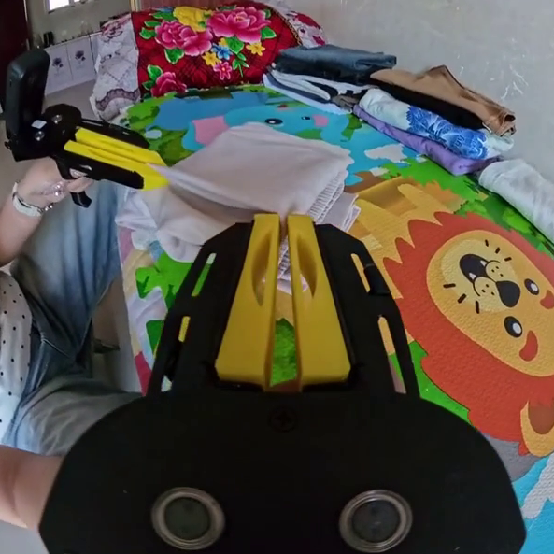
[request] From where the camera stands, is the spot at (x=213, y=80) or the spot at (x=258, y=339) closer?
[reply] spot at (x=258, y=339)
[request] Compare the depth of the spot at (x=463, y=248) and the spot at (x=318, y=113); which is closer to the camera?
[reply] spot at (x=463, y=248)
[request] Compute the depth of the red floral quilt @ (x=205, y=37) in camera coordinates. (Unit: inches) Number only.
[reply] 28.6
